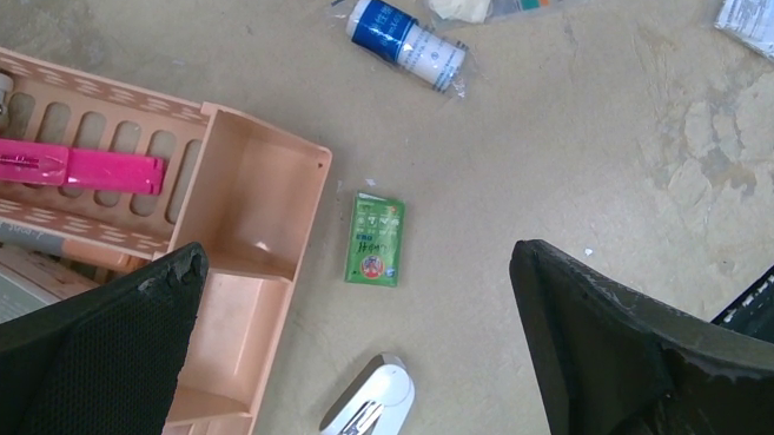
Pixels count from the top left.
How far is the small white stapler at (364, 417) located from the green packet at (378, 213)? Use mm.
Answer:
127 mm
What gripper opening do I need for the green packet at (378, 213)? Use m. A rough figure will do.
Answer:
0.03 m
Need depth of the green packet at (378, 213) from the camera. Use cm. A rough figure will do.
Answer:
33 cm
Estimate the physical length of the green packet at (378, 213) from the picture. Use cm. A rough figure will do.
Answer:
6 cm
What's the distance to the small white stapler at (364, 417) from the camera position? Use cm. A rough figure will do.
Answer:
31 cm
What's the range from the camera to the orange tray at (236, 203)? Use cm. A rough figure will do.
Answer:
34 cm
